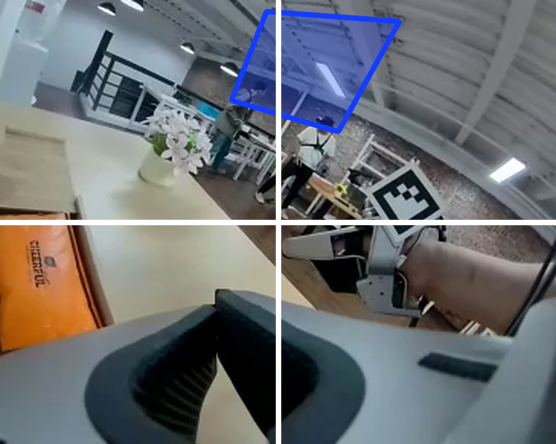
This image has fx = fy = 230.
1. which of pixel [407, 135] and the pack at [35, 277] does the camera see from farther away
pixel [407, 135]
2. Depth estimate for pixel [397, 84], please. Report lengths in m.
approximately 3.49 m
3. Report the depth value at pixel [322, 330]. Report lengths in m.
approximately 0.08 m
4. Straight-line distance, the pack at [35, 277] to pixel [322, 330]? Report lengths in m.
approximately 0.21 m
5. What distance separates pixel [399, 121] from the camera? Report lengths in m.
approximately 4.24 m
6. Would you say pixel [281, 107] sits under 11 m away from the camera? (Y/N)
Y
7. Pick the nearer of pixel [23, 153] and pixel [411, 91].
pixel [23, 153]
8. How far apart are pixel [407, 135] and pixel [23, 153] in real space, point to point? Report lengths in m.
approximately 5.27 m
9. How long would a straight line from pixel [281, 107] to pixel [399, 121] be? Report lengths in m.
approximately 2.53 m
